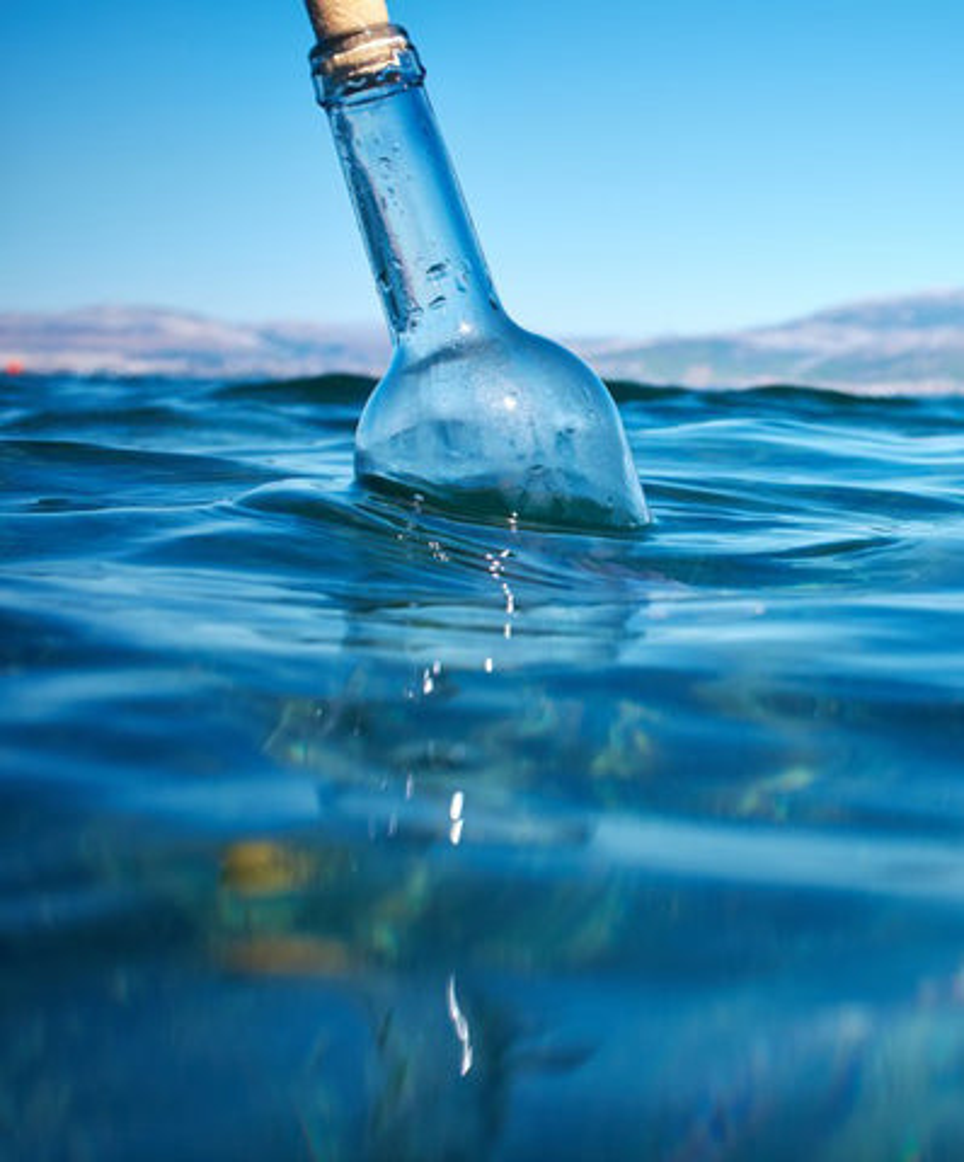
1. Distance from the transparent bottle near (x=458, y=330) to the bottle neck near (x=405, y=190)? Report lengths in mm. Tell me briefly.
approx 39mm
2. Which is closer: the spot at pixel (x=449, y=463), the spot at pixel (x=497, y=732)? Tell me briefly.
The spot at pixel (x=497, y=732), I think.
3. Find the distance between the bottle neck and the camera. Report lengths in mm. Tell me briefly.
It's 519mm away.
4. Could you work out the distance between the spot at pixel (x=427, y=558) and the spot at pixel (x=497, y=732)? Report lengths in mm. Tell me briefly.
Best guess: 139mm.
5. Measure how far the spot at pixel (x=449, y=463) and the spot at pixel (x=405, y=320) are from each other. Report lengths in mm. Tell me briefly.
It comes to 40mm.
